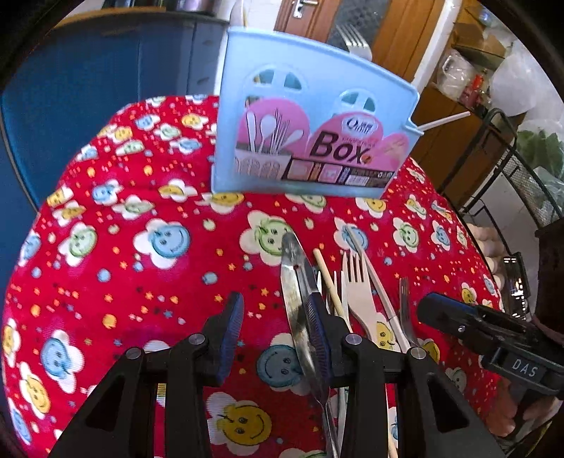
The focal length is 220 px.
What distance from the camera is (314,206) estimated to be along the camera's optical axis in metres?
0.179

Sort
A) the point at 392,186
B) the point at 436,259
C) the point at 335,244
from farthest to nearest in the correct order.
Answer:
the point at 392,186 → the point at 436,259 → the point at 335,244

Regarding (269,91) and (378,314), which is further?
(378,314)

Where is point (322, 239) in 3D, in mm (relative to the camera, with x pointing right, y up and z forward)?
(34, 2, 164)

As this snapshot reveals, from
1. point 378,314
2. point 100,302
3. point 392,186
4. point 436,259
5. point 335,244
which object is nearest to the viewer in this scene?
point 100,302

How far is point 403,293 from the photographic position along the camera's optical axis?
0.507ft

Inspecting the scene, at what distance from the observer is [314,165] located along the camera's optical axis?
168 millimetres

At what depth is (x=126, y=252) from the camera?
12.0 centimetres

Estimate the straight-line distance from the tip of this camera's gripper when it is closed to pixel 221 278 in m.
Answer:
0.037

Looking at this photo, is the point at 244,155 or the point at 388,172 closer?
the point at 244,155

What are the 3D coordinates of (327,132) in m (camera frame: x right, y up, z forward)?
(0.036, 0.080, 0.142)

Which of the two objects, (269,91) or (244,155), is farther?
(244,155)

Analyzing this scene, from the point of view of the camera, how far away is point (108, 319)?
0.096 m

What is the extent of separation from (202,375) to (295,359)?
6.4cm

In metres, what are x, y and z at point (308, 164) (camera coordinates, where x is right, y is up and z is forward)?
(0.025, 0.062, 0.166)

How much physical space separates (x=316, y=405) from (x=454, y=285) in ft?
0.636

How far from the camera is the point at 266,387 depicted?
0.100 meters

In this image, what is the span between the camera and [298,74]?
4.16 inches

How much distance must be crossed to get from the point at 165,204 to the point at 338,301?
0.486 feet

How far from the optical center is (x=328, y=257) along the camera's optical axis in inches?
6.20

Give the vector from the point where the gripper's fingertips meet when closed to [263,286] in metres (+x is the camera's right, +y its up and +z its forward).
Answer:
(-0.009, 0.006, 0.007)

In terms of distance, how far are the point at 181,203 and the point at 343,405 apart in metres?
0.183

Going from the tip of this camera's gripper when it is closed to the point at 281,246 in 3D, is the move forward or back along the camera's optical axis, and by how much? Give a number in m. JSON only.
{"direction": "forward", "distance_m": 0.022}

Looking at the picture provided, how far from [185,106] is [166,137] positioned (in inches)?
3.74

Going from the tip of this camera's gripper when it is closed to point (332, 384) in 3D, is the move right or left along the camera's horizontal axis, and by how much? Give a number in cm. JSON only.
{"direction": "right", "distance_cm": 1.9}

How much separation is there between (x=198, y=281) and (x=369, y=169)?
0.173 metres

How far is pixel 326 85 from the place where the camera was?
0.368 feet
